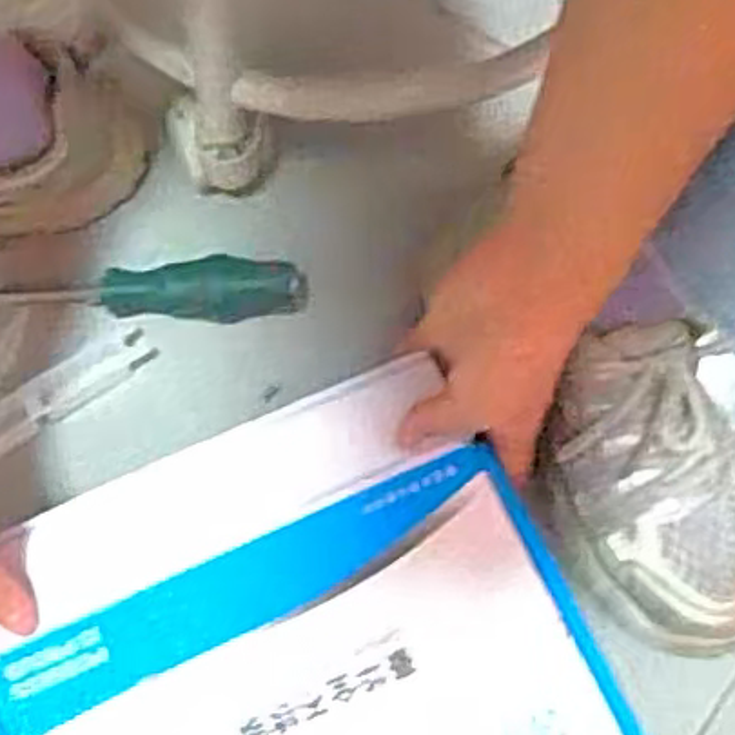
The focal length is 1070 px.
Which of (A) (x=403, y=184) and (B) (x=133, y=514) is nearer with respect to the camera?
(B) (x=133, y=514)

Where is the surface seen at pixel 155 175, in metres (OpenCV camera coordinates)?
(-0.117, -0.103, 0.600)

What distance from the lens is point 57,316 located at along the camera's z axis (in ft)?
1.820

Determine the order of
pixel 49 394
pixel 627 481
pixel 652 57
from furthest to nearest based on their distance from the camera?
1. pixel 49 394
2. pixel 627 481
3. pixel 652 57

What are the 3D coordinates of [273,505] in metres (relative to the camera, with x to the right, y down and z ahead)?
(-0.045, 0.066, 0.504)

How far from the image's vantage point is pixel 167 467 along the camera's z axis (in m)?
0.505

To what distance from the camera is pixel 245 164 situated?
1.889 ft

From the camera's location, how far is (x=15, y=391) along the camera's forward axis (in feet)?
1.760

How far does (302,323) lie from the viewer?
22.75 inches

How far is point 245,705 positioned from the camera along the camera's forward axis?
17.20 inches

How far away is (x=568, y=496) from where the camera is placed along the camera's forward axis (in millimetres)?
510

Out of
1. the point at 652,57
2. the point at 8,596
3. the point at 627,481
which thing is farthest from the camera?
the point at 627,481

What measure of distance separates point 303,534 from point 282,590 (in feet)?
0.093

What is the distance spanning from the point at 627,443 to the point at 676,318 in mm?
62

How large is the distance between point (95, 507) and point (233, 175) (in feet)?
0.639

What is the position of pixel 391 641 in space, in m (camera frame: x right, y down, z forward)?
(0.010, 0.118, 0.450)

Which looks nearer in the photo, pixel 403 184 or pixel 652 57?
pixel 652 57

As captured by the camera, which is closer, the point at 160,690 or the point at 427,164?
the point at 160,690

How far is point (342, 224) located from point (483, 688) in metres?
0.262

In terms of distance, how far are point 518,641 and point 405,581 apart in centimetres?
5.4

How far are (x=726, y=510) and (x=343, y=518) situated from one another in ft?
0.564

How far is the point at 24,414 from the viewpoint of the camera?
535 mm

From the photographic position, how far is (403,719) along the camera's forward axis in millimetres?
438
